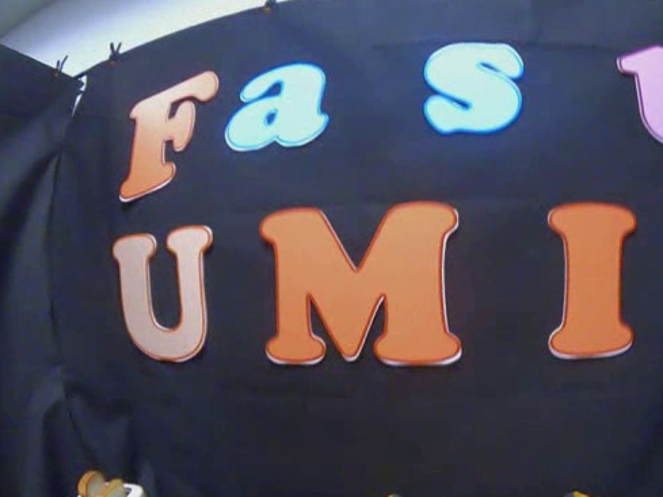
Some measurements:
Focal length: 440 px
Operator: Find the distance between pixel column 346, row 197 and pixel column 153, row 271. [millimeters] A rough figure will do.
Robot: 475
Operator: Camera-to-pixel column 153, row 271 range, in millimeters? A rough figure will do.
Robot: 946
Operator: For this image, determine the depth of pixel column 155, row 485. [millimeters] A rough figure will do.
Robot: 965
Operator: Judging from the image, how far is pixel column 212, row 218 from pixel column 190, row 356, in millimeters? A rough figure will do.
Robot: 325
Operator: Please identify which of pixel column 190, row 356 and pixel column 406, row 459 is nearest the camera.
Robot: pixel column 406, row 459
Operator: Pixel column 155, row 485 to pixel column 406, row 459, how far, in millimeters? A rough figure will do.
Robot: 724
